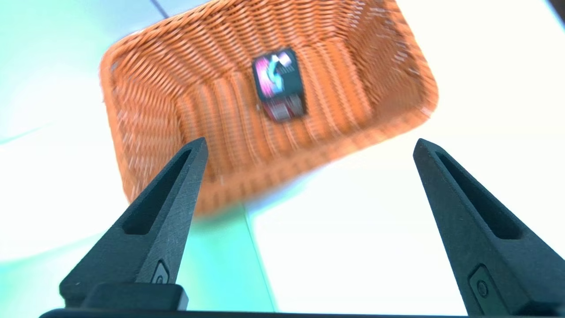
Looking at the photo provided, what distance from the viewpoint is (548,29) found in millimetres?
336

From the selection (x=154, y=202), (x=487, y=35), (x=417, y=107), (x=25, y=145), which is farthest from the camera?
(x=25, y=145)

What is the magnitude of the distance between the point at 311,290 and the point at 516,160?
26.3 centimetres

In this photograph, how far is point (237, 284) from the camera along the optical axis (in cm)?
31.8

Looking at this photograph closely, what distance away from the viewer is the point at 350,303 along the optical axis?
11.81 inches

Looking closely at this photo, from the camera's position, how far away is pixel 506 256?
67 mm

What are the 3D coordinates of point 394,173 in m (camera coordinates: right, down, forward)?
(0.124, 0.014, 0.323)

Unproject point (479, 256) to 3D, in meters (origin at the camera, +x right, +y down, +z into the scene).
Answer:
(0.052, 0.025, 0.075)

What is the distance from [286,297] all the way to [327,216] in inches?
3.87

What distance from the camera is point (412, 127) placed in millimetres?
246

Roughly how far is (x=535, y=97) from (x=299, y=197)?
0.29 m

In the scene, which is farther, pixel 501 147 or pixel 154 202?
pixel 501 147

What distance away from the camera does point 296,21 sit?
33.9cm

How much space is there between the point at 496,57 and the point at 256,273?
1.232ft

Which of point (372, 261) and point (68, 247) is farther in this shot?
point (68, 247)

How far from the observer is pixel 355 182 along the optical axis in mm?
327

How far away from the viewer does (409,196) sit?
0.32 meters

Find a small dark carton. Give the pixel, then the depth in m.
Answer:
(279, 84), 0.304 m
